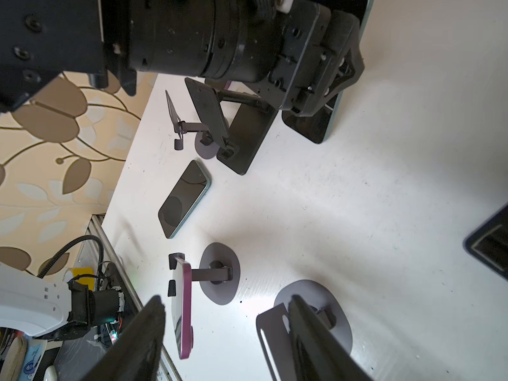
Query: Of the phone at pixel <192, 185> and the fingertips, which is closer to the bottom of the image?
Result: the fingertips
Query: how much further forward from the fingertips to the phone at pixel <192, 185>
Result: ~29.7 cm
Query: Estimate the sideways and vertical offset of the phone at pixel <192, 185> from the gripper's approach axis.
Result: 6.2 cm to the left and 9.1 cm down
